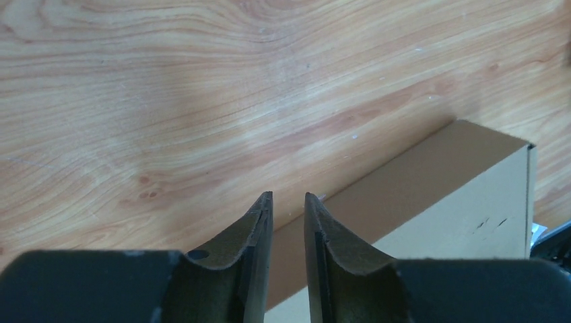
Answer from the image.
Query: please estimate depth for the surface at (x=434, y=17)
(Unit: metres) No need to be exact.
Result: 0.20 m.
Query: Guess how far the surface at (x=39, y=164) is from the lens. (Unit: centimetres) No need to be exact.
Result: 15 cm.
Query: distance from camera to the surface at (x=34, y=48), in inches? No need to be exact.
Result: 5 in.
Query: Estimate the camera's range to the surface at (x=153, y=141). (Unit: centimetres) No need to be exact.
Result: 17 cm.
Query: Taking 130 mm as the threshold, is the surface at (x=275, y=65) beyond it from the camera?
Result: Yes.
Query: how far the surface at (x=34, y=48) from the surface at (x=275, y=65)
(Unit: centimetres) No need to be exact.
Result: 12 cm.
